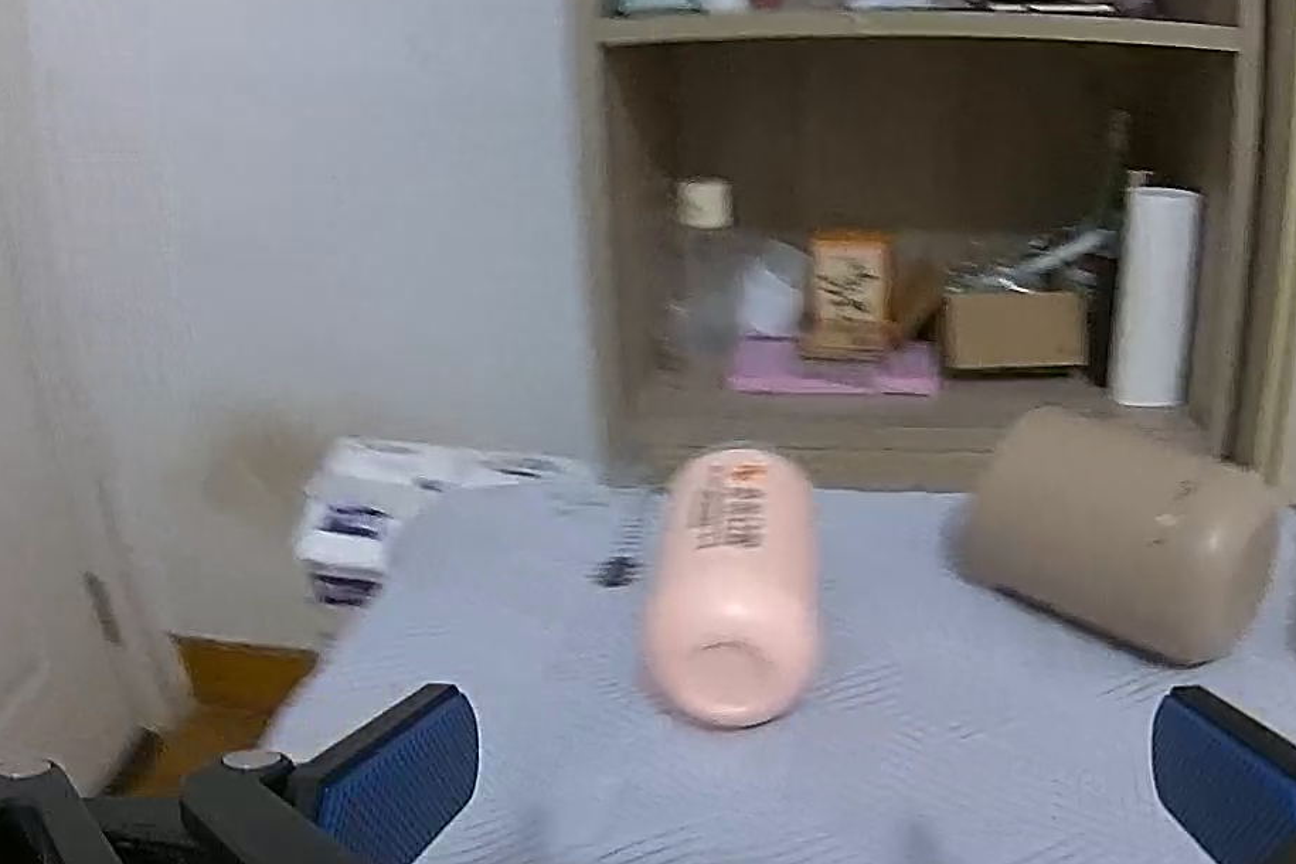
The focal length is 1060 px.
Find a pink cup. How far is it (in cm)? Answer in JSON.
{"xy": [731, 584], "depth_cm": 33.4}
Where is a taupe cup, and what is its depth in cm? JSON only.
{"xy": [1125, 553], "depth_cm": 36.2}
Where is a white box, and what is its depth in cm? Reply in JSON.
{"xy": [367, 510], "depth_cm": 94.4}
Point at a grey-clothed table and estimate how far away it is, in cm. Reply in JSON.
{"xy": [905, 850], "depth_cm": 29.5}
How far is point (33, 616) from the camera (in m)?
1.093
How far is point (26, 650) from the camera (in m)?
1.076
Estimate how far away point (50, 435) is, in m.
1.133
